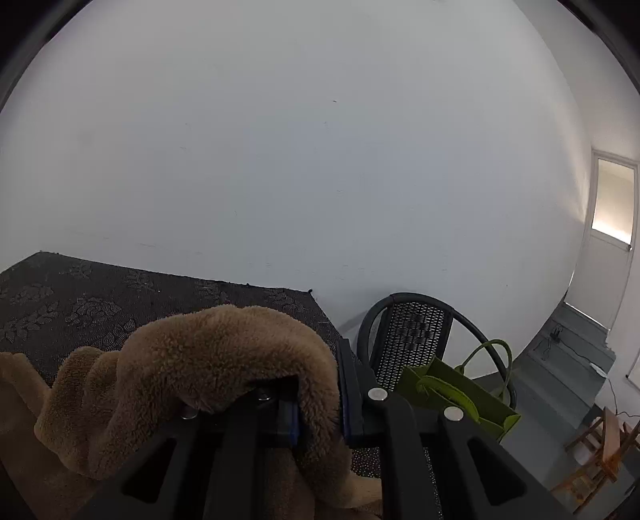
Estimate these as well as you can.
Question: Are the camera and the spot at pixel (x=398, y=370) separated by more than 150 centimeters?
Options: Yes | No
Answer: No

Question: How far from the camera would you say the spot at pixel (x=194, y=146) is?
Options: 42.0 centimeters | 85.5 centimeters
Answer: 42.0 centimeters

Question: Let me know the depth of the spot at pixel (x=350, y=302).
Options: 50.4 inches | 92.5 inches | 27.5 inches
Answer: 27.5 inches

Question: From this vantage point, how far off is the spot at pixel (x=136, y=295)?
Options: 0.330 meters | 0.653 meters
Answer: 0.330 meters

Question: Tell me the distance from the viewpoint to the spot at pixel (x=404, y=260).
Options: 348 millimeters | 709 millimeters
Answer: 709 millimeters

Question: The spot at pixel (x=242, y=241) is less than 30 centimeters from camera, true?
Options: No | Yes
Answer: No

